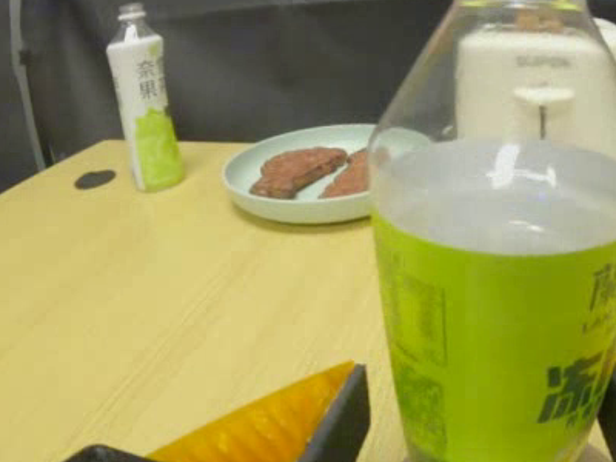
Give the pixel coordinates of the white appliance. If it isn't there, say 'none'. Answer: (541, 80)
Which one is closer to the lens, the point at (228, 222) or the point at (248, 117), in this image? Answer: point at (228, 222)
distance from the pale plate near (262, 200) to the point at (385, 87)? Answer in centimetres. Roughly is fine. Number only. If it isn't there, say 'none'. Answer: 28
